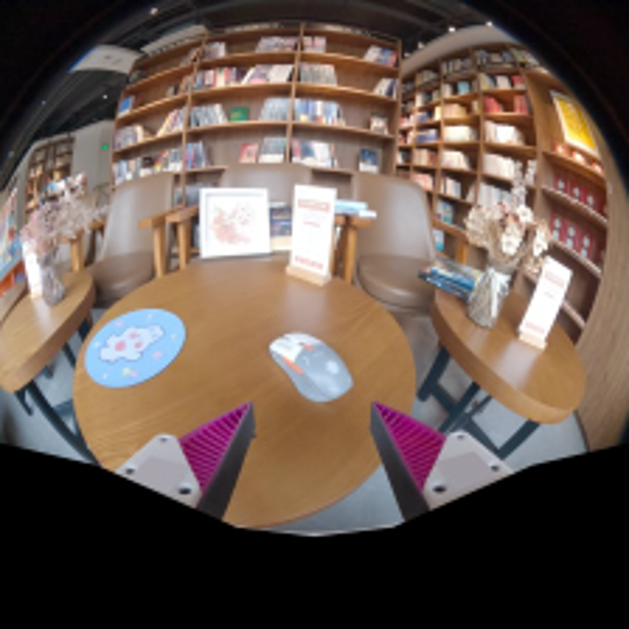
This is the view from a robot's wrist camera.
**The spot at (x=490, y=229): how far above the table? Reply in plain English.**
Its height is 220mm.

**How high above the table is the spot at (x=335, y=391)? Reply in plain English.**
It's 16mm up.

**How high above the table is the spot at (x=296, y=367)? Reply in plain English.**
Its height is 26mm.

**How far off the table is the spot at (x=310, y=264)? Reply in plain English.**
It's 38mm up.

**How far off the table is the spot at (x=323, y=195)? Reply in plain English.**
Its height is 200mm.

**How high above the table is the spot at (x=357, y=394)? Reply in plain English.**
It's 0mm up.

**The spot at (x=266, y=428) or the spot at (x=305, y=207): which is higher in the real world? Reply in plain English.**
It's the spot at (x=305, y=207).

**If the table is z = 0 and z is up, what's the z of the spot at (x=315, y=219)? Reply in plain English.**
Its height is 143mm.

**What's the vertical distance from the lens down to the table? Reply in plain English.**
The camera is at 248mm.

